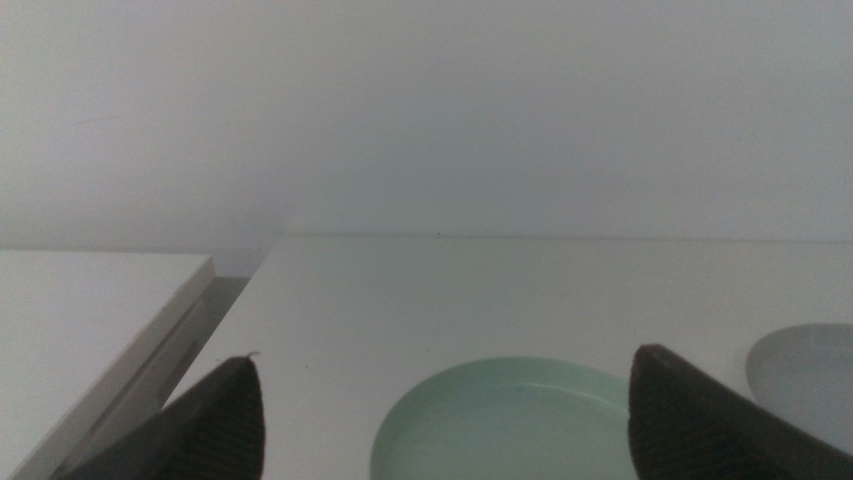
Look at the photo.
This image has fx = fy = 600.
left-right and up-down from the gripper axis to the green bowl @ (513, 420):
right by 5.2 centimetres, down by 17.1 centimetres
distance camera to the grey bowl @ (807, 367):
43.1 centimetres
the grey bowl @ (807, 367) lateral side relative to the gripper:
right
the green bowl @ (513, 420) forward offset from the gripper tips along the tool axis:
21.6 centimetres
